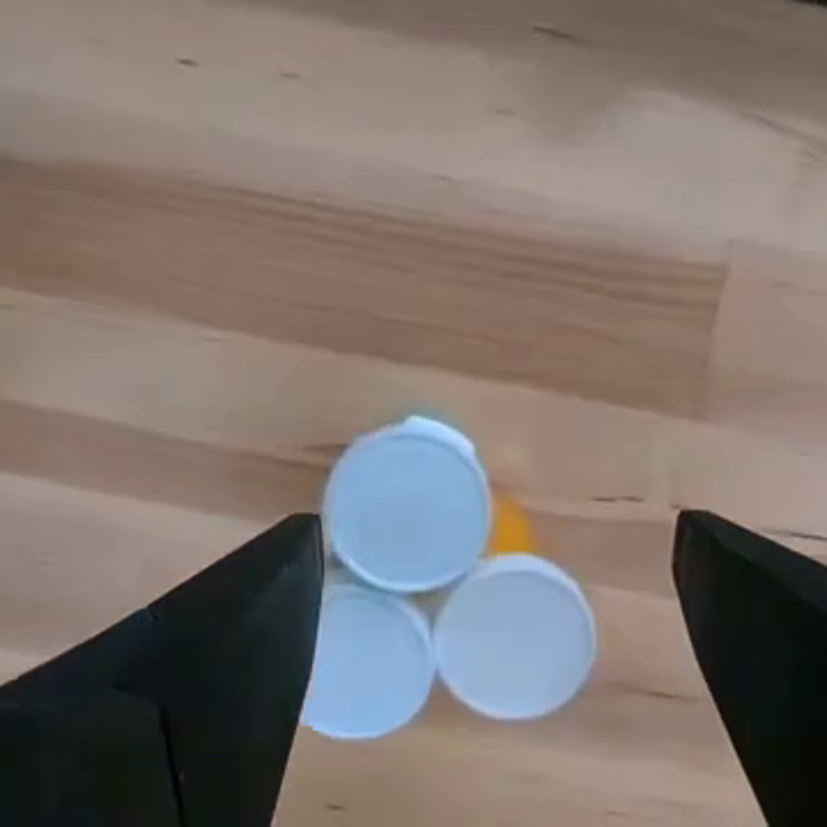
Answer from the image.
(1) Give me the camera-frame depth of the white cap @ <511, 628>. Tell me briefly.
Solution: Roughly 4.7 in from the viewpoint.
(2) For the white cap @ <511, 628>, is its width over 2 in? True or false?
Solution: false
